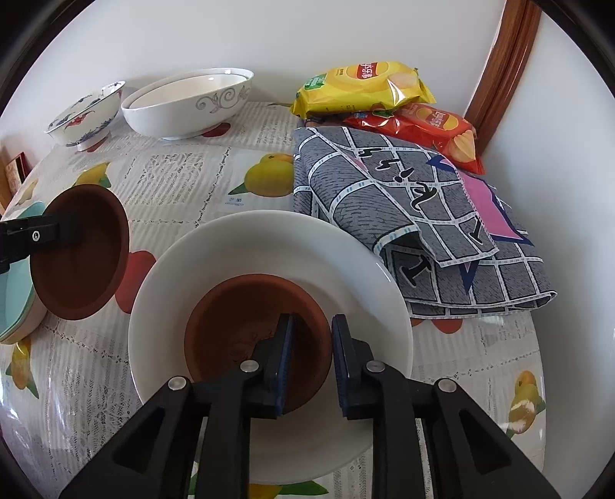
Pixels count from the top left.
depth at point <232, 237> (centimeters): 11.5
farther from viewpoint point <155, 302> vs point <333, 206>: point <333, 206>
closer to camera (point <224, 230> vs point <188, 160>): point <224, 230>
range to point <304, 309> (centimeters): 11.4
